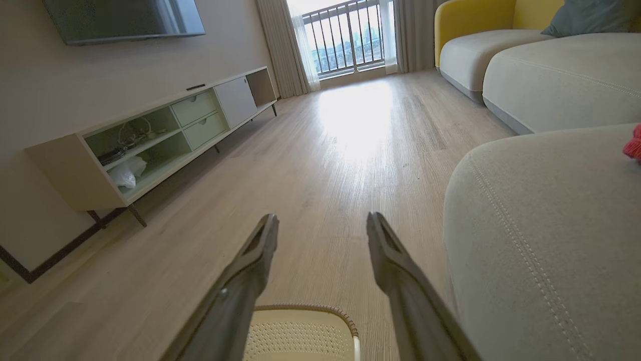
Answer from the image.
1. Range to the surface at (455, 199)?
46.0 centimeters.
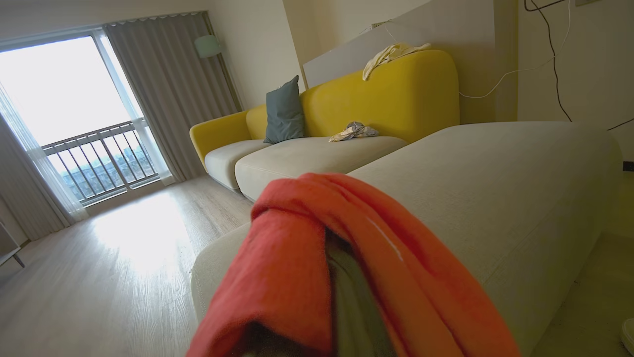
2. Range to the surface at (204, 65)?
330.7 centimeters.
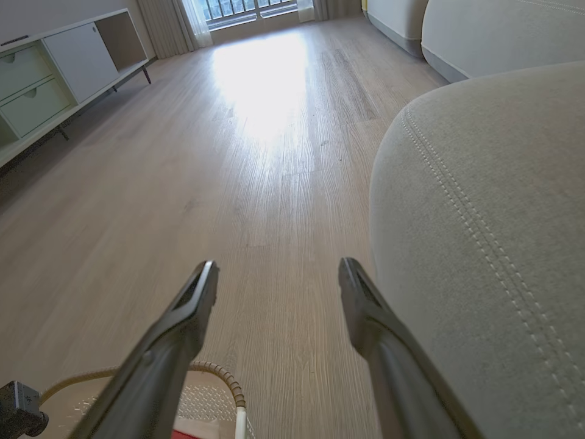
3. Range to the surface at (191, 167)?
107.9 centimeters.
